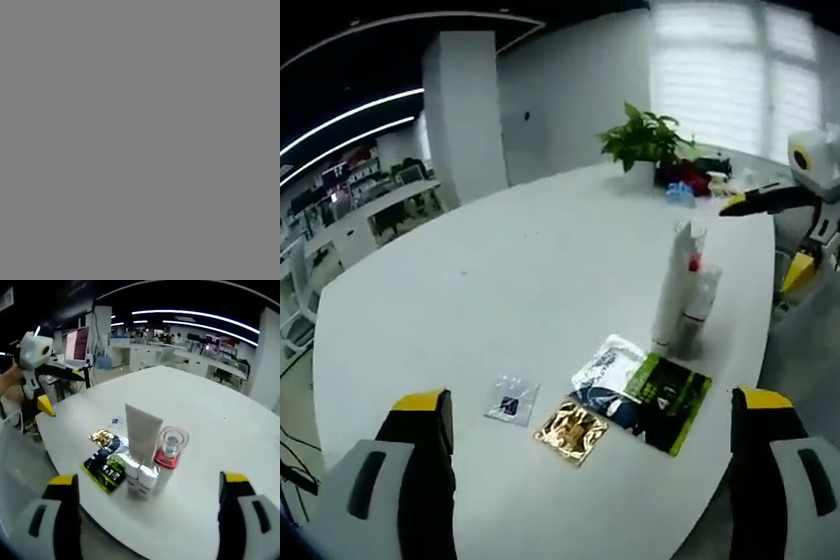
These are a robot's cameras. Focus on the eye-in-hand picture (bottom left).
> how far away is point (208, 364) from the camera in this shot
1852 millimetres
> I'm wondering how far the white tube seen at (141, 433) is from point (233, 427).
463 millimetres
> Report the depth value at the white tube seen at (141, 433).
175 millimetres
